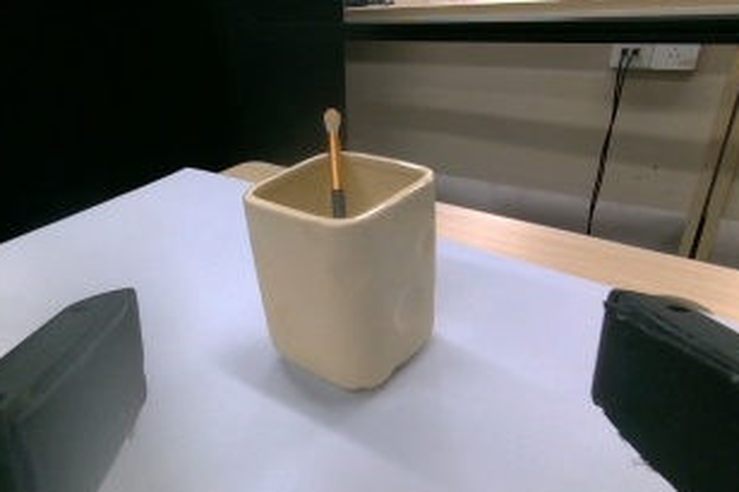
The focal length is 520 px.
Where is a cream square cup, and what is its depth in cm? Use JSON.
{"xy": [346, 270], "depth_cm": 24.7}
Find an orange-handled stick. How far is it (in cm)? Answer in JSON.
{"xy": [334, 162], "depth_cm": 30.9}
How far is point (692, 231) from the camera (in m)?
1.308
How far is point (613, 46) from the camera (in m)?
1.217
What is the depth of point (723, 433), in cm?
6.4
